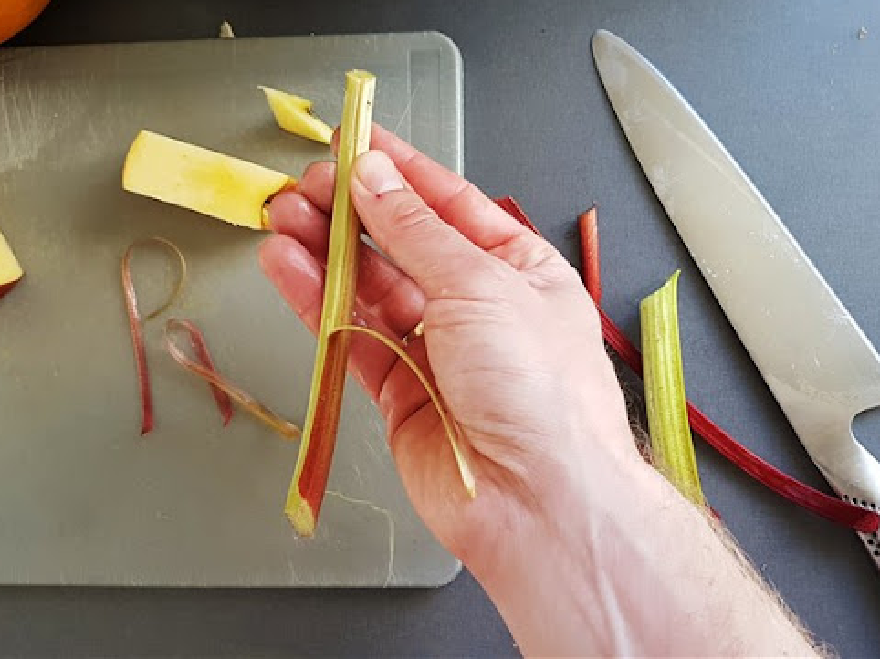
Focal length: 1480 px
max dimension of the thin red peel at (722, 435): 19.5 centimeters
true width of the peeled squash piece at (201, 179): 2.5 centimeters
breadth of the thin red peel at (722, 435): 0.8 centimeters
